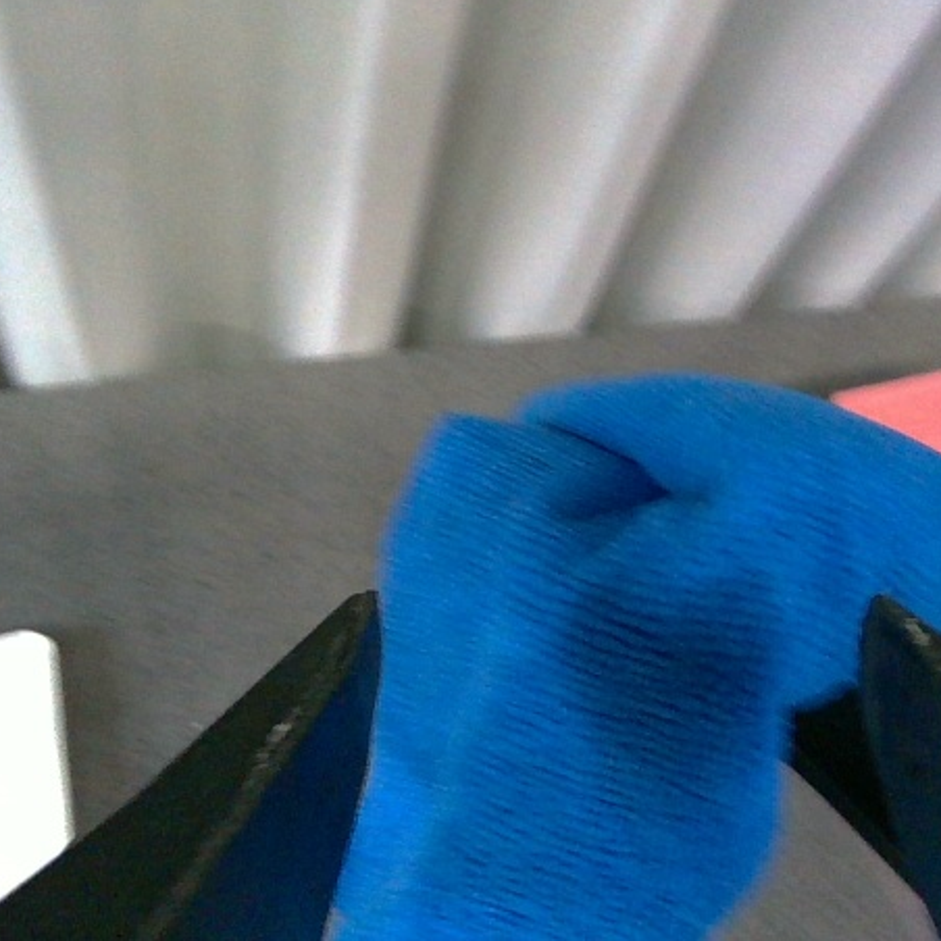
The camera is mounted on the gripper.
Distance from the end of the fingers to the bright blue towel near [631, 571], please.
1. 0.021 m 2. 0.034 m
1. 0.021 m
